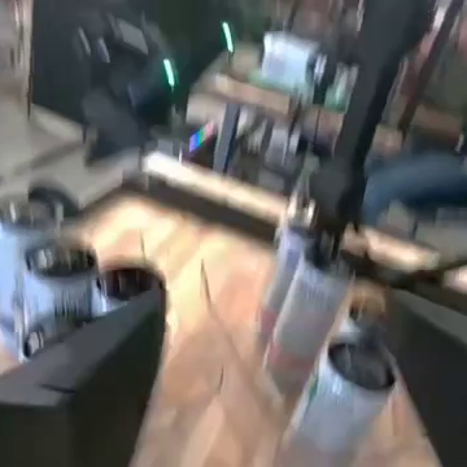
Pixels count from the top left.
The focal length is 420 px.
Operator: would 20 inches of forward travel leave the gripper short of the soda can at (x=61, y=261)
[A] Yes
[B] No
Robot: B
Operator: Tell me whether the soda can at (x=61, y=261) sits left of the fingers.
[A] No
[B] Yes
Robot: B
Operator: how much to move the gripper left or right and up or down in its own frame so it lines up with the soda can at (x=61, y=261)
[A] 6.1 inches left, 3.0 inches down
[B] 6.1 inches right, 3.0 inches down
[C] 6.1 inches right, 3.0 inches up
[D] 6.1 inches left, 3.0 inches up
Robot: A
